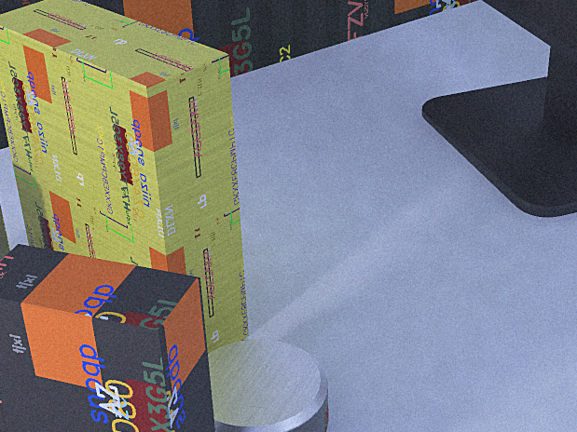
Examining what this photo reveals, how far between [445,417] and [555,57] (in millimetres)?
397

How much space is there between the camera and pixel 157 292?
17.40 inches

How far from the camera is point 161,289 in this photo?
1.458ft

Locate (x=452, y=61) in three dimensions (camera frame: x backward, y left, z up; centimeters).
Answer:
(-107.3, -17.0, 16.0)

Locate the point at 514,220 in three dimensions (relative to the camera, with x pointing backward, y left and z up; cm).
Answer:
(-80.7, -17.6, -0.3)

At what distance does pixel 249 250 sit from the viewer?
78.4 centimetres

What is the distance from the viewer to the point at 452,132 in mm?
916

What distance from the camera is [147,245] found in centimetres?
61.9

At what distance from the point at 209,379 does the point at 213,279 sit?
0.17 metres

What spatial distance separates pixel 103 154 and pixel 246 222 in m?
0.22

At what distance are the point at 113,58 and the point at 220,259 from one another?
14.2 cm

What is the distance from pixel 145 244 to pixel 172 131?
7.9 centimetres

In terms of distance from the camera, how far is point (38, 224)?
711 mm

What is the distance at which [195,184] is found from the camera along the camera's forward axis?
0.61 meters

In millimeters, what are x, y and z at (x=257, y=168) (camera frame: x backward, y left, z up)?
(-894, 26, 41)

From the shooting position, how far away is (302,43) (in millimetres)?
1197

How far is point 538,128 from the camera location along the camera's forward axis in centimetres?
91.8
